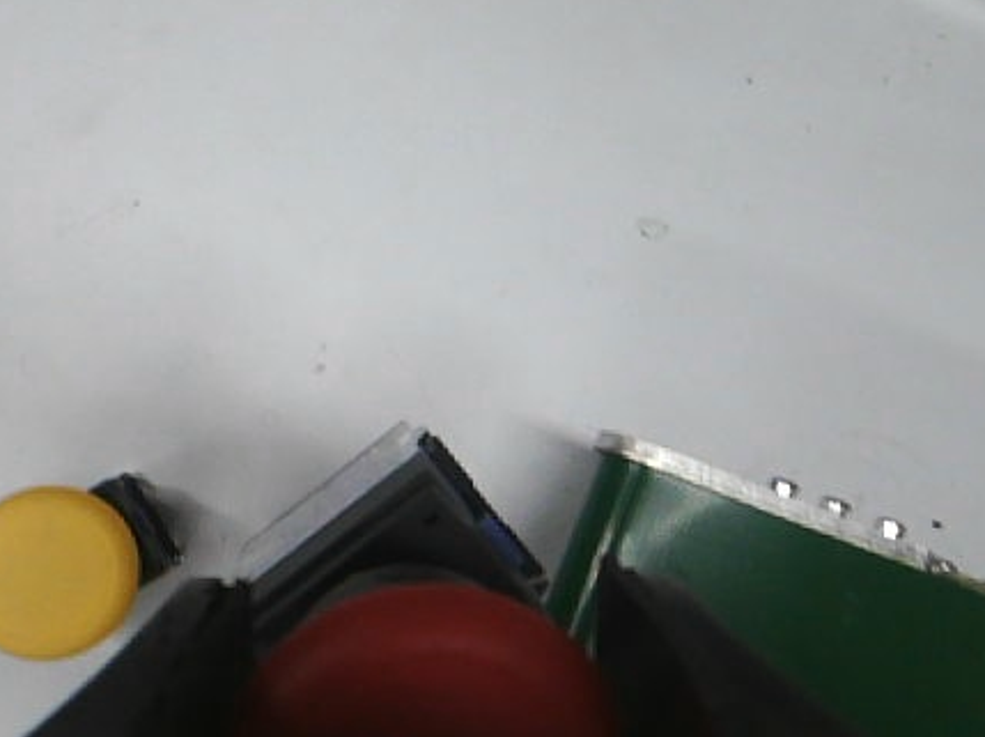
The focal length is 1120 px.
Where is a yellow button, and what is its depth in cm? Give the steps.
Position in the image: (47, 559)
Edge pixels: (45, 487), (45, 657)
Size in pixels = 657 - 487 = 170 px
Actual size ≈ 3.6 cm
Depth = focal length · actual size / size in pixels = 1120 · 3.6 / 170 = 23.7 cm
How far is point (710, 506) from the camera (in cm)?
26.2
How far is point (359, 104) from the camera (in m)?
0.330
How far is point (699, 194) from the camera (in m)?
0.338
